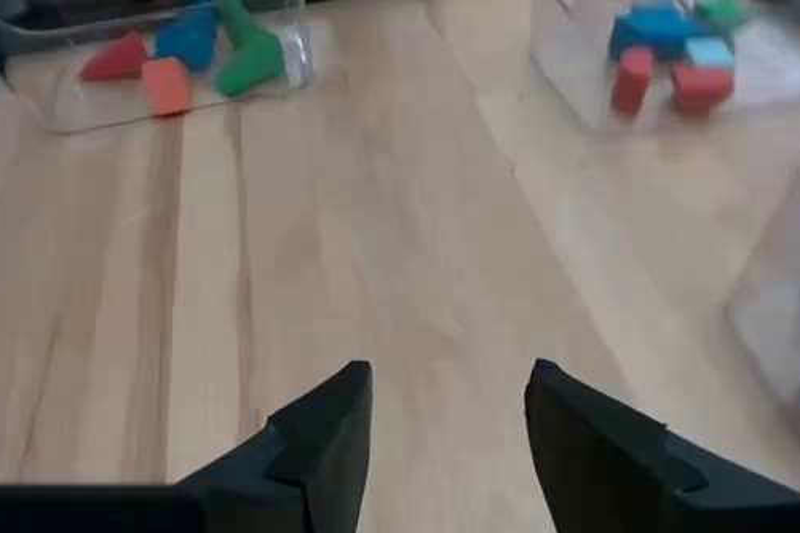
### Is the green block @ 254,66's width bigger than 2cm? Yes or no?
Yes.

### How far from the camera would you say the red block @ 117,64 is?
41.1cm.

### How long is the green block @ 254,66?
5.8cm.

